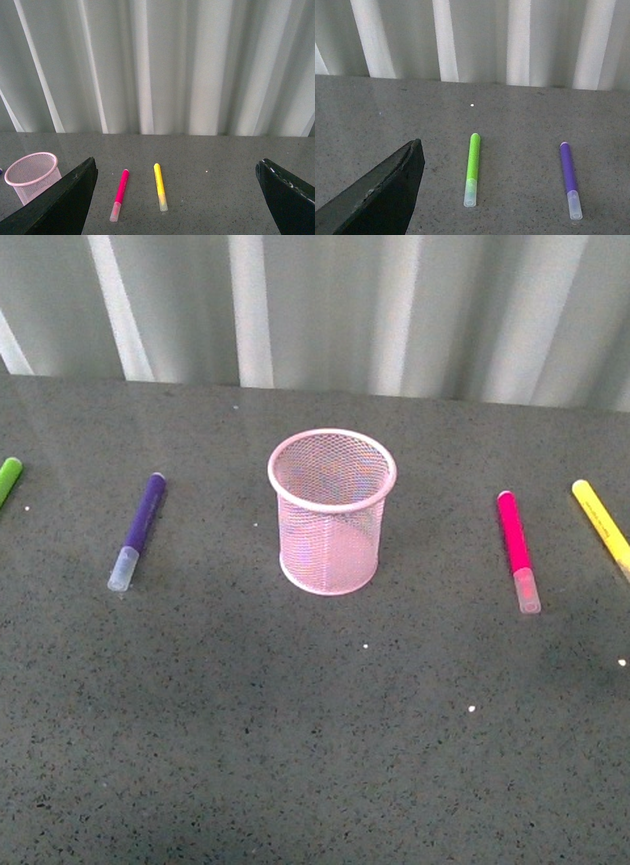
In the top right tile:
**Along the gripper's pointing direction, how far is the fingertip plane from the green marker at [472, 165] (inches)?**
Estimated 10.4 inches.

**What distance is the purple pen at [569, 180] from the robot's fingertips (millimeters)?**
Close to 368 millimeters.

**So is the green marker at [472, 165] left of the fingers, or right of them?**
Pretty sure it's left.

